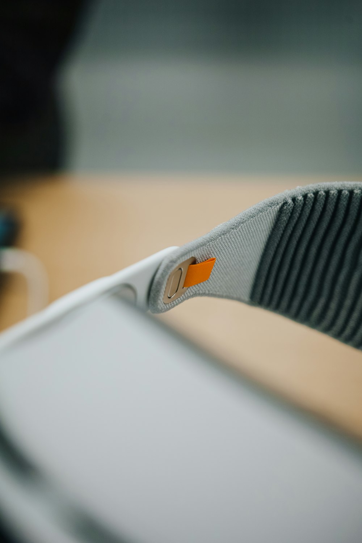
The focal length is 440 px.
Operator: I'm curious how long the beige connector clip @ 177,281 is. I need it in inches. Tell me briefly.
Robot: Roughly 0.7 inches.
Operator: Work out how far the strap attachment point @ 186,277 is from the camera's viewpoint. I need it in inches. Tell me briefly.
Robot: Around 5.9 inches.
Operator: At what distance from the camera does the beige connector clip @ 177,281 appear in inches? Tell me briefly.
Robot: 5.9 inches or so.
